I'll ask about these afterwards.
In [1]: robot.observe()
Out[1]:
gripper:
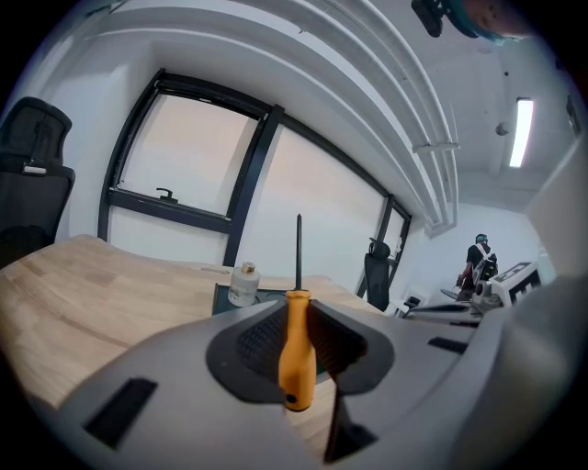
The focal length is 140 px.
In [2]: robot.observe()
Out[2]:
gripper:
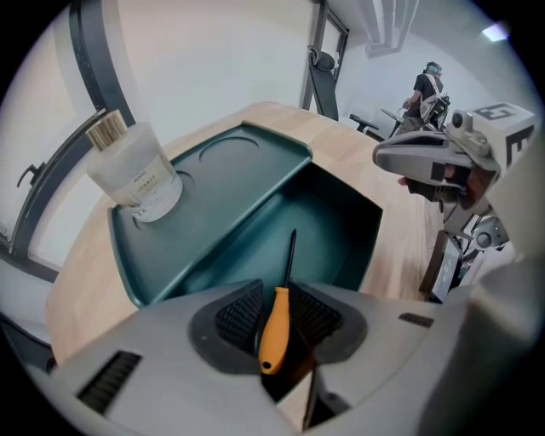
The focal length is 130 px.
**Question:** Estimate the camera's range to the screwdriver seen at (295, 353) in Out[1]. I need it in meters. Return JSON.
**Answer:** {"result_m": 0.094}

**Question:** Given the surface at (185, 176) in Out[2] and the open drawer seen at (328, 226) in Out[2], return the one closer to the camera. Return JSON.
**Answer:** {"result": "surface at (185, 176) in Out[2]"}

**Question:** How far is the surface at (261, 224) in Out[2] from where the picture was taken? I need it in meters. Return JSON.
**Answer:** {"result_m": 0.173}

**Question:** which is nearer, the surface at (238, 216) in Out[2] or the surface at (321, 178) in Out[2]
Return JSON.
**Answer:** {"result": "surface at (238, 216) in Out[2]"}

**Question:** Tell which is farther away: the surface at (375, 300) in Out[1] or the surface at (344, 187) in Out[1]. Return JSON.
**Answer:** {"result": "surface at (344, 187) in Out[1]"}

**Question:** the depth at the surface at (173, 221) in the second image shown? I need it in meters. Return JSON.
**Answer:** {"result_m": 0.101}

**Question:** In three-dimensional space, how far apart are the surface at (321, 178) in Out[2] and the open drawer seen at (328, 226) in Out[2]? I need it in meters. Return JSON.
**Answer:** {"result_m": 0.069}

